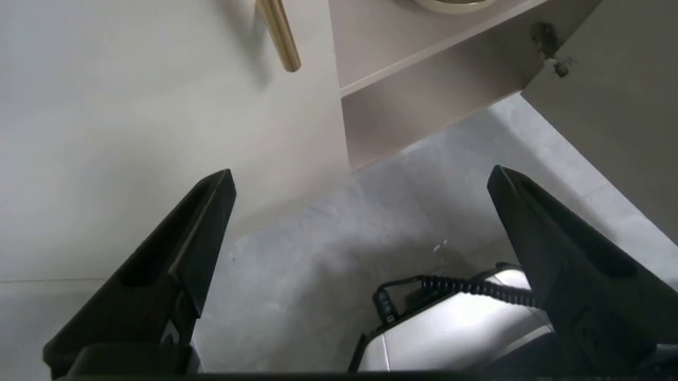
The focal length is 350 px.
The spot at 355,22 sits 15 inches from the camera.
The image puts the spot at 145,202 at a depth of 12 inches.
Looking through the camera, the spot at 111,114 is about 7 inches away.
